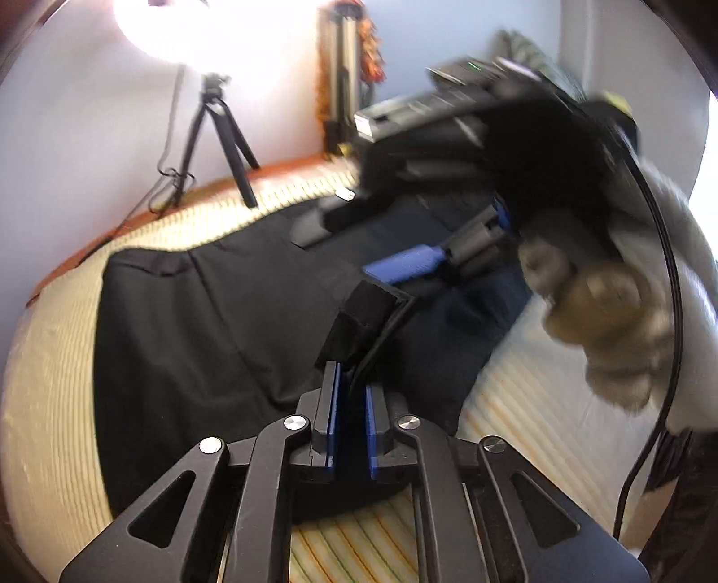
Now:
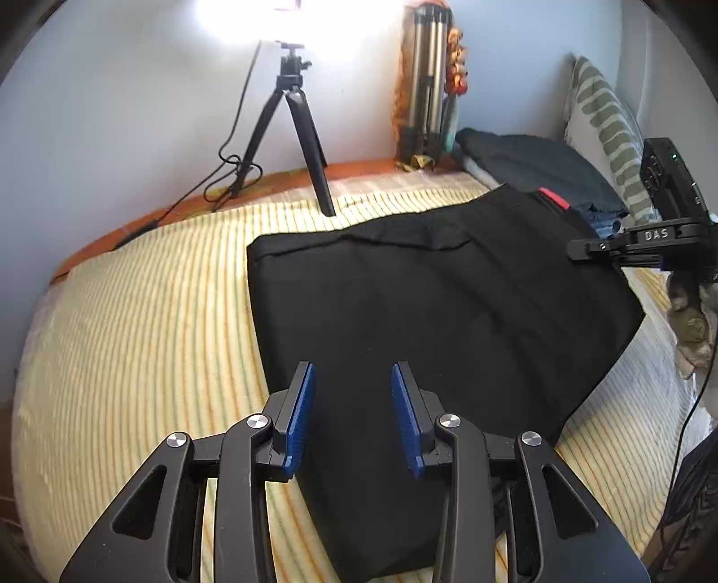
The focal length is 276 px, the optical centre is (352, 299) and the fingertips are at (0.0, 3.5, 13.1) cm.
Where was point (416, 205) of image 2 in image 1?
[334, 190]
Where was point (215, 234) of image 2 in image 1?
[160, 239]
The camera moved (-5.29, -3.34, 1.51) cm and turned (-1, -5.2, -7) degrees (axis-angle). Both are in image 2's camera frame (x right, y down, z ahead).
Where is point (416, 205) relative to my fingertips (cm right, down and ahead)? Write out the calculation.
In image 1: (334, 190)
Lens distortion: too large to triangulate
Depth ~ 32.0 cm
Right of the camera ~ 7.8 cm
Down from the camera ~ -11.5 cm
From the fingertips = (right, down, depth) - fingertips = (7.8, -11.5, 32.0) - (0.0, 3.5, 13.1) = (7.8, -15.0, 18.9) cm
Would the fingertips close on that exact spot? no
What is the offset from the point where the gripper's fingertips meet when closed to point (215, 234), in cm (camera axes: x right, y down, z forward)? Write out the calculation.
In image 1: (160, 239)
Lens distortion: too large to triangulate
Depth ~ 26.5 cm
Right of the camera ~ -14.7 cm
Down from the camera ~ -7.0 cm
From the fingertips = (right, down, depth) - fingertips = (-14.7, -7.0, 26.5) - (0.0, 3.5, 13.1) = (-14.7, -10.5, 13.4) cm
Would the fingertips close on that exact spot? no
